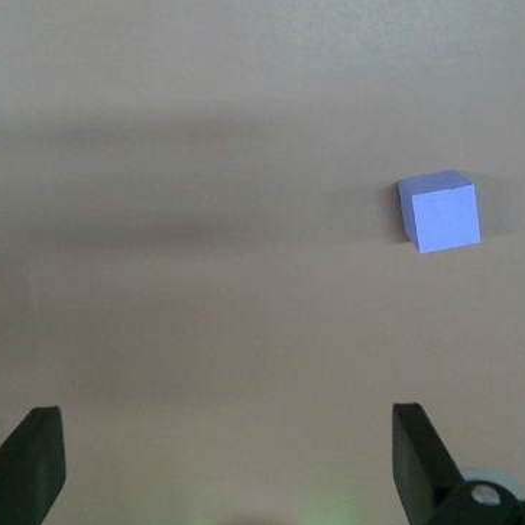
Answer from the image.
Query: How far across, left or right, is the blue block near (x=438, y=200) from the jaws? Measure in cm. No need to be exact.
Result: right by 17 cm
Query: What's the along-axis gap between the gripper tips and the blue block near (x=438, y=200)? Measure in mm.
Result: 360 mm
